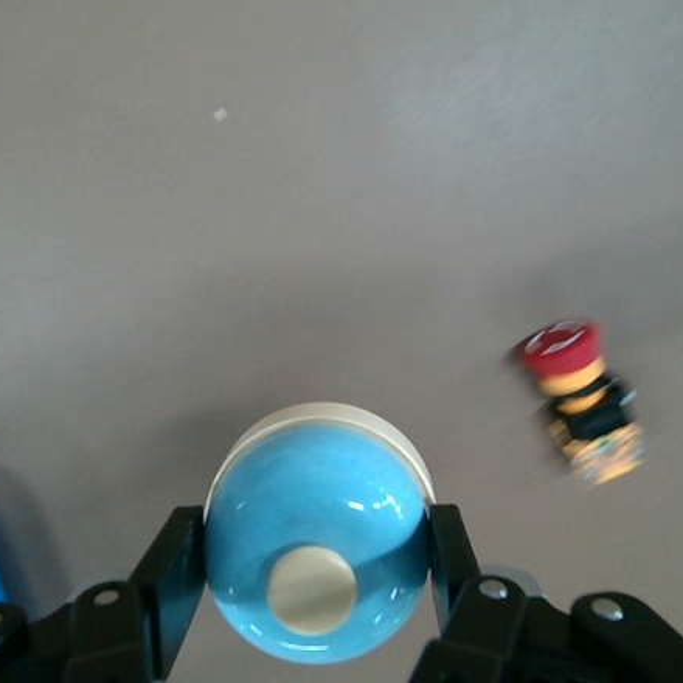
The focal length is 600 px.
From where the picture was taken, the red-capped button located at (579,391) is about 11.6 inches away.
The estimate for the length of the red-capped button located at (579,391) is 3.3 inches.
Taking depth into account, the red-capped button located at (579,391) and the blue bell located at (315,558) are 8.0 inches apart.
The distance between the lens and the blue bell located at (315,558) is 5.2 inches.
The breadth of the red-capped button located at (579,391) is about 1.6 inches.
